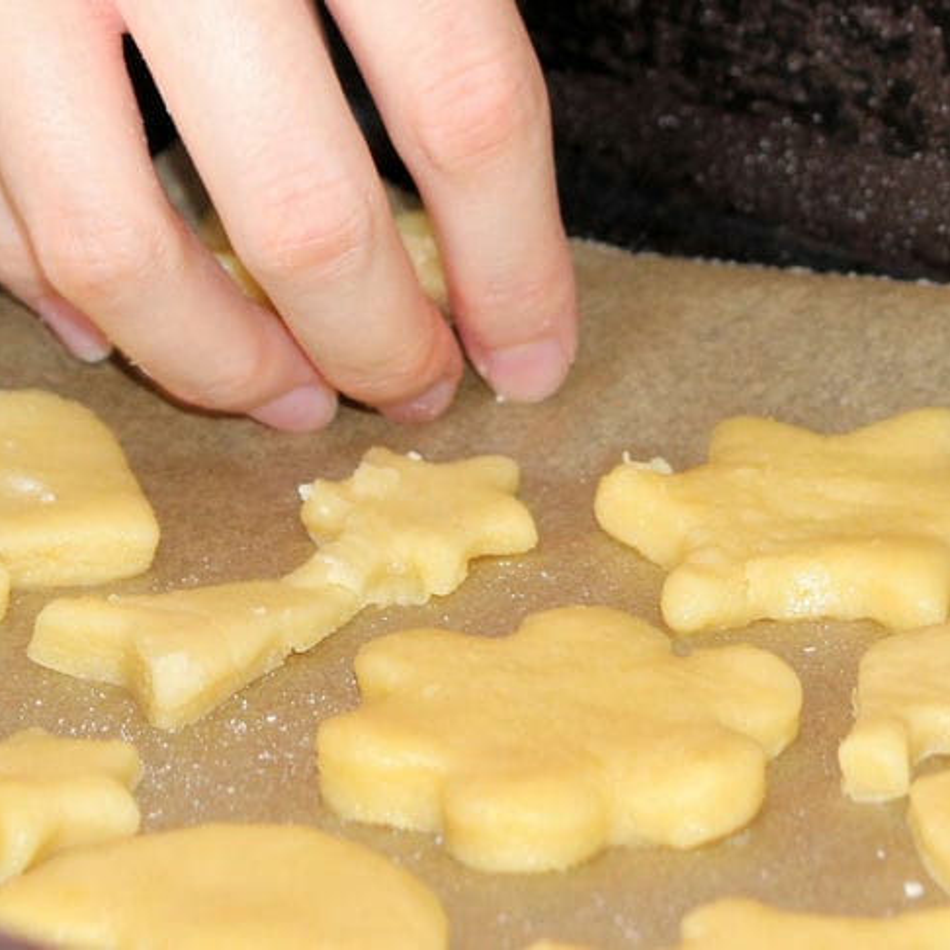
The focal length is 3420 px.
the raw cookie dough seen at x=305, y=604 ↔ the surface at x=929, y=685 distance:
7cm
estimated depth of the raw cookie dough seen at x=305, y=604:
40cm
the surface at x=771, y=603 depth value:
40cm
depth of the surface at x=698, y=386:
46cm
